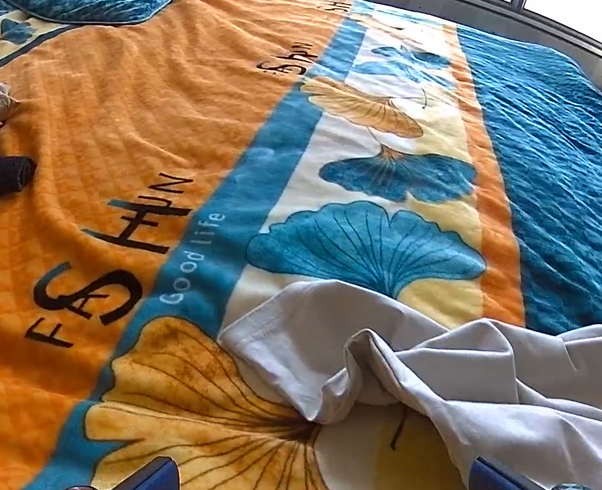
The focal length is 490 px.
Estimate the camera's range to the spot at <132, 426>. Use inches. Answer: I'd estimate 10.5in.
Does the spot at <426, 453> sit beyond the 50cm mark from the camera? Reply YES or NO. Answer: NO.
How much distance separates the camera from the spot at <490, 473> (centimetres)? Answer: About 11.9cm.
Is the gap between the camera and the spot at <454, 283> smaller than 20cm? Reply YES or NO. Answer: NO.
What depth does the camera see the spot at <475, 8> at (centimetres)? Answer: 192.2cm.
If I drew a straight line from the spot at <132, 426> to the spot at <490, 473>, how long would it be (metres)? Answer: Roughly 0.221m.
